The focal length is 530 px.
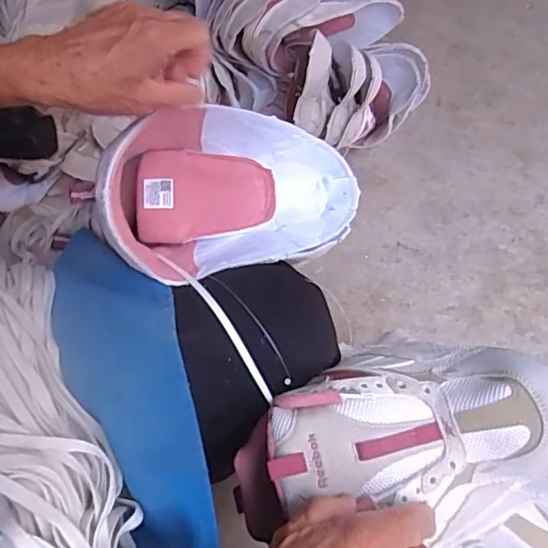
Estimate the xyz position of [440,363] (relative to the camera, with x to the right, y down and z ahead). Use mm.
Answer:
(115, 59, 400)

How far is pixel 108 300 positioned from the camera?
1.317ft

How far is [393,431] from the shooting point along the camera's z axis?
36.8 cm

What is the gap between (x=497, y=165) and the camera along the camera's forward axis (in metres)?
1.039

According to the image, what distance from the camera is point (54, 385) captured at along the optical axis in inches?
14.41

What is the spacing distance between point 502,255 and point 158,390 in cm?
75.8

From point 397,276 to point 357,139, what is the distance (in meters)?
0.241

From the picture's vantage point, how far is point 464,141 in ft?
3.476

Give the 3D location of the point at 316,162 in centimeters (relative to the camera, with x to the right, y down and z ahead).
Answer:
(3.7, -10.1, 47.1)

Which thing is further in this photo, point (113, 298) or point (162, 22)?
point (113, 298)

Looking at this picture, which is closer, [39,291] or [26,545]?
[26,545]

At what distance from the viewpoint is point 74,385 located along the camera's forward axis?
370mm

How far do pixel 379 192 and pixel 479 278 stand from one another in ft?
0.718

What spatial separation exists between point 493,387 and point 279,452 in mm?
143

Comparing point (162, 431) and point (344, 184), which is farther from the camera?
point (344, 184)

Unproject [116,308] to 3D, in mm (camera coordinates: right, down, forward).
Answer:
(-118, 24, 393)

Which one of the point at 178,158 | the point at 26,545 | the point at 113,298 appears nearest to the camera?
the point at 26,545

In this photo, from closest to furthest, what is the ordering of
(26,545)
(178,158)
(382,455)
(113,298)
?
(26,545)
(382,455)
(113,298)
(178,158)

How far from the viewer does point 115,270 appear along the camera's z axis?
1.385ft

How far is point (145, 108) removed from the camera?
13.86 inches

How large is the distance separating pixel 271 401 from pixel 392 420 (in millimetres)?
81

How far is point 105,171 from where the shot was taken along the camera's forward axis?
0.375 m

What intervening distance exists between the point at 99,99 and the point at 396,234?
708mm
